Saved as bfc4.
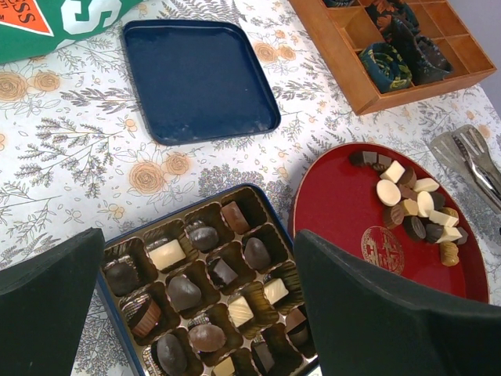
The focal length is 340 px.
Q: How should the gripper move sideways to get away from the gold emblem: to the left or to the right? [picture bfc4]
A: Left.
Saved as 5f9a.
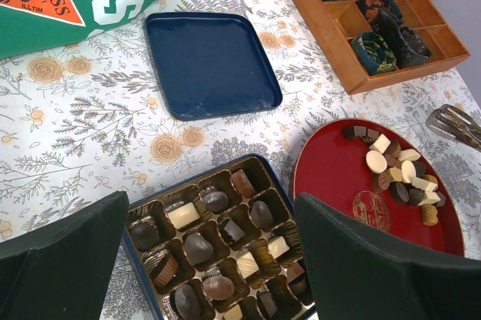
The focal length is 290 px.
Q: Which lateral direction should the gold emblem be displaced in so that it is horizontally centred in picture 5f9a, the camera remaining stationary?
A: Left.
